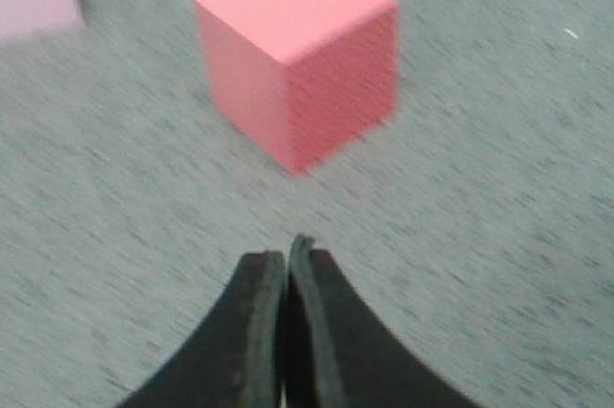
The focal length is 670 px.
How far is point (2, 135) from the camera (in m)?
0.318
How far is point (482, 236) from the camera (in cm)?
25.8
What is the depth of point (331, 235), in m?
0.262
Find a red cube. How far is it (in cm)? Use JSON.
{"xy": [300, 35], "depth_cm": 25.5}
